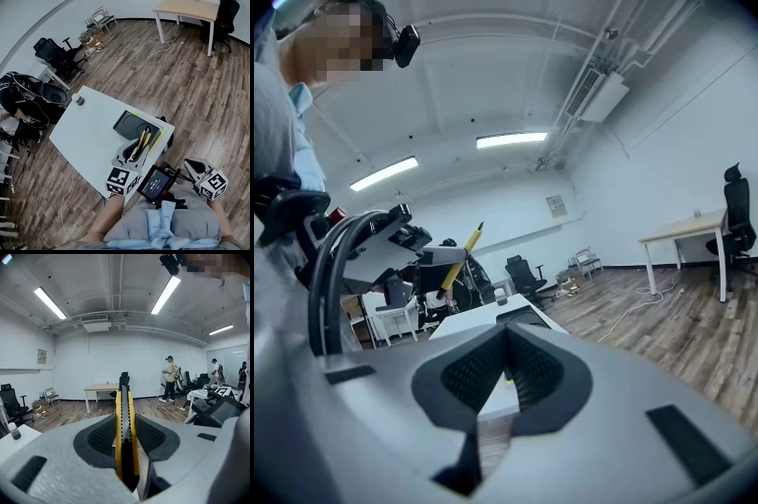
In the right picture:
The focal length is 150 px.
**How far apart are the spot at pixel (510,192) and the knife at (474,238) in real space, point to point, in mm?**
Straight line: 3483 mm.

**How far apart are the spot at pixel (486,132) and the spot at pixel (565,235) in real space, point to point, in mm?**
Straight line: 2850 mm.

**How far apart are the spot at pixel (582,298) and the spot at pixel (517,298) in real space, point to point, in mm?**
Straight line: 1817 mm.

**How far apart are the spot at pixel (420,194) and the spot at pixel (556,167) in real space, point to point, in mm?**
Straight line: 3590 mm.

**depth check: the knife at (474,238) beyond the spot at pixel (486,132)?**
no

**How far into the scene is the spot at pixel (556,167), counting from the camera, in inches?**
The spot at pixel (556,167) sits about 144.1 in away.

